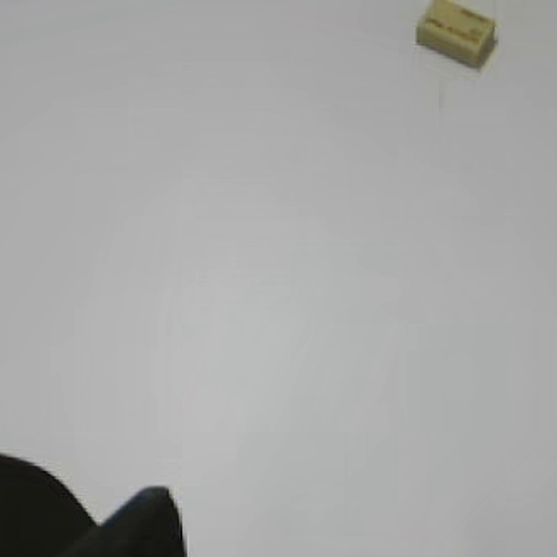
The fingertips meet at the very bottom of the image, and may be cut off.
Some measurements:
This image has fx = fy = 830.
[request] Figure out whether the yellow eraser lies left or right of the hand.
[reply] right
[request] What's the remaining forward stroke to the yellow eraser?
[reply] ~0.309 meters
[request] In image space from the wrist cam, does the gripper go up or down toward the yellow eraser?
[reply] up
